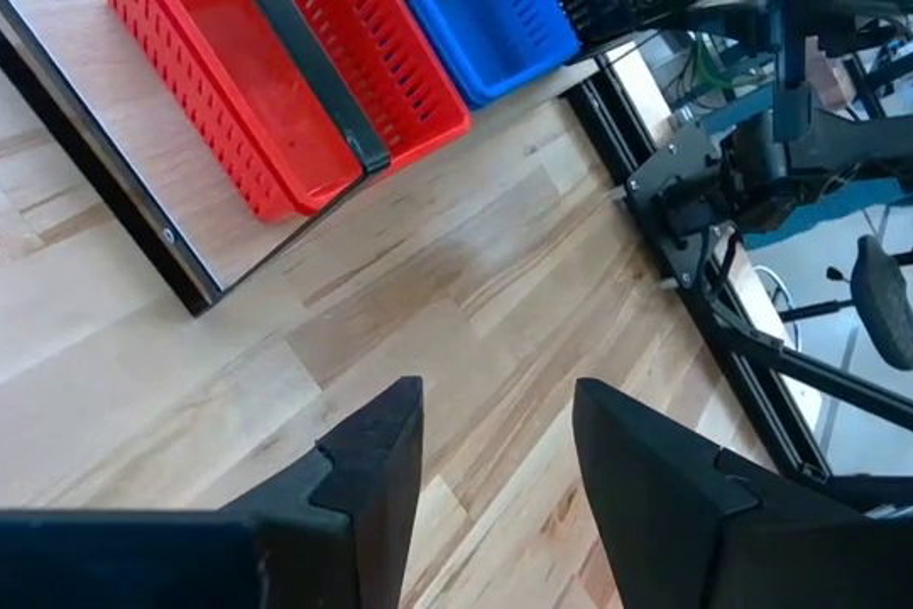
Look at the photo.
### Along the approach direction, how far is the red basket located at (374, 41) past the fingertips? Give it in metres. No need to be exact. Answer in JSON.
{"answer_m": 0.22}

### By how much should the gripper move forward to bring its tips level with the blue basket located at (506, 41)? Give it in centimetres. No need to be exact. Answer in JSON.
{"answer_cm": 32}

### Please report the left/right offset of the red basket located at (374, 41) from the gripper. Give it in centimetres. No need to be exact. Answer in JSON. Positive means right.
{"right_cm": -6}

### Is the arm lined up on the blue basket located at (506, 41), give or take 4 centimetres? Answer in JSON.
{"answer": false}

